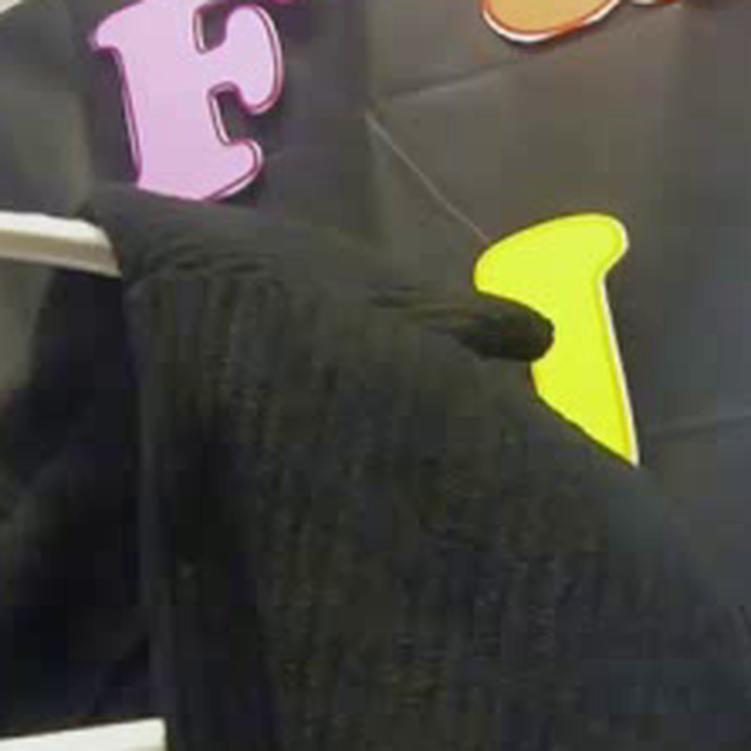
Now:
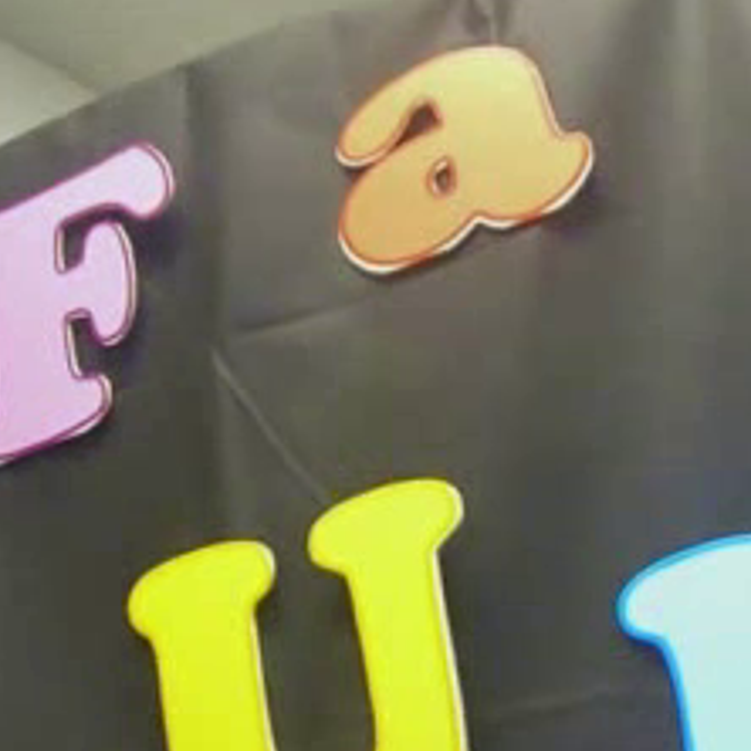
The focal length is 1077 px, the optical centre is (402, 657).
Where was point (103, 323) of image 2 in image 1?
[249, 94]
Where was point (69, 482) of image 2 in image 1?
[226, 241]
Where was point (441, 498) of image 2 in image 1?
[605, 230]
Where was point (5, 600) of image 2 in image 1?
hidden
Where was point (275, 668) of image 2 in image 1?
hidden
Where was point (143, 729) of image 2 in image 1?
hidden
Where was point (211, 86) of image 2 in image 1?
out of view
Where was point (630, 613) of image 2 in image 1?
out of view
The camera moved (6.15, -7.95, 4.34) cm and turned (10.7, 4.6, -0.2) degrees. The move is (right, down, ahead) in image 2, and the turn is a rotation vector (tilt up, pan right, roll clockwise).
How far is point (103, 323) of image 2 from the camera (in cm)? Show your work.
Same point in image 1: (249, 94)
Lens distortion: too large to triangulate
Depth ≈ 92.0 cm
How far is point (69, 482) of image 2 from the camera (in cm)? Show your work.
Same point in image 1: (226, 241)
Lens distortion: too large to triangulate
Depth ≈ 90.5 cm
